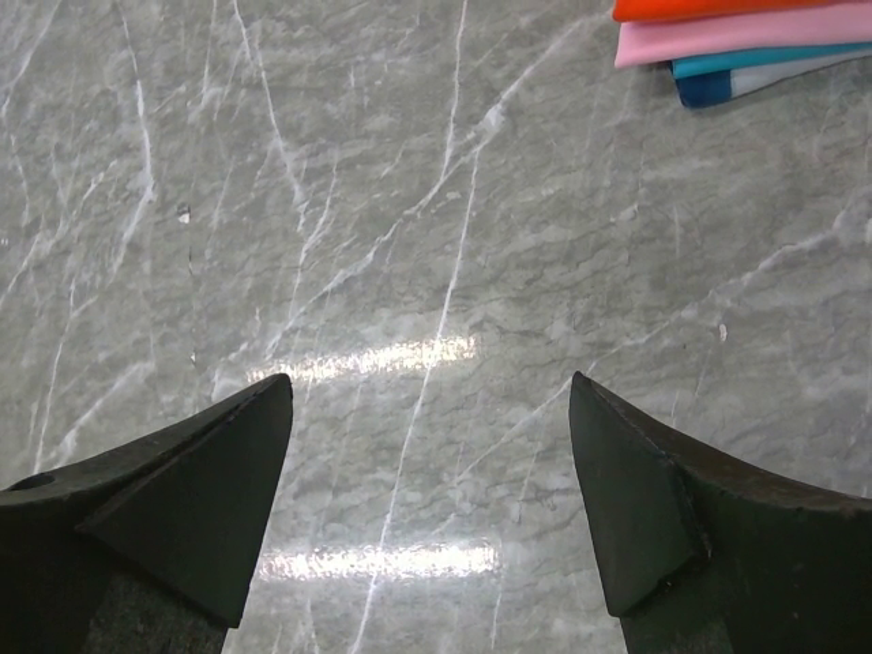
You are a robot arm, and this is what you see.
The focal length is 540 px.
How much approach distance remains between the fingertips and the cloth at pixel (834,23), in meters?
0.175 meters

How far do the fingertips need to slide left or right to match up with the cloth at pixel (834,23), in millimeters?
177 millimeters to the right

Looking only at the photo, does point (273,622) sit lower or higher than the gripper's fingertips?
lower

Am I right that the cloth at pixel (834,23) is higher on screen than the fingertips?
yes

